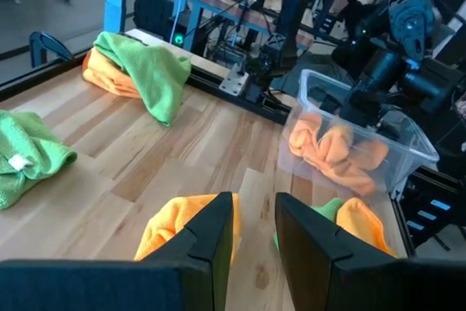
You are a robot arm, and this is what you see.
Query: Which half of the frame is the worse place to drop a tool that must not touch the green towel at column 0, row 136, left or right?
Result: left
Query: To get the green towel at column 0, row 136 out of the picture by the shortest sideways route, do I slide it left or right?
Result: left
